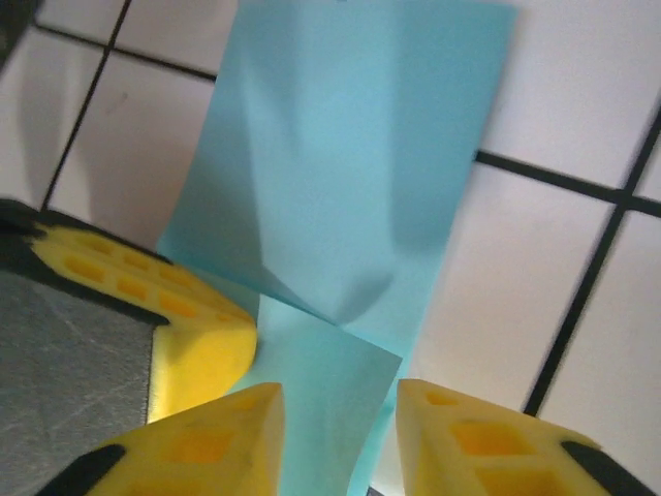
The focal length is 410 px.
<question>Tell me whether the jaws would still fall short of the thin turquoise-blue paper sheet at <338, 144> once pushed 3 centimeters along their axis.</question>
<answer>yes</answer>
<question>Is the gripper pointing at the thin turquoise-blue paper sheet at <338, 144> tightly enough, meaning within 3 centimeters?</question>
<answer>no</answer>
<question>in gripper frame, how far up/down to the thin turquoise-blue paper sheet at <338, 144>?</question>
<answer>up by 4.5 centimeters</answer>
